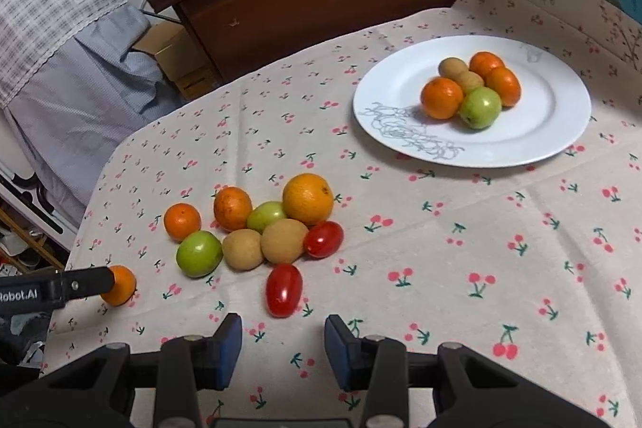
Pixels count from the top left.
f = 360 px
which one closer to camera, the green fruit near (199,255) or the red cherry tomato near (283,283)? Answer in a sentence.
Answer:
Of the two, the green fruit near (199,255) and the red cherry tomato near (283,283), the one nearest the camera is the red cherry tomato.
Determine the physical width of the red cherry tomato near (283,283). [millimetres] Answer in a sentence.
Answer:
The span of the red cherry tomato near (283,283) from edge to edge is 20 millimetres.
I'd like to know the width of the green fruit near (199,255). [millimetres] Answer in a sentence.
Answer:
The green fruit near (199,255) is roughly 33 millimetres across.
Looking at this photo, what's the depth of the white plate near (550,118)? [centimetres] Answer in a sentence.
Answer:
Looking through the camera, the white plate near (550,118) is about 19.3 centimetres away.
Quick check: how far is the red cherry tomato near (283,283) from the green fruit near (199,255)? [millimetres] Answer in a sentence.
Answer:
In the real scene, the red cherry tomato near (283,283) and the green fruit near (199,255) are separated by 69 millimetres, point to point.
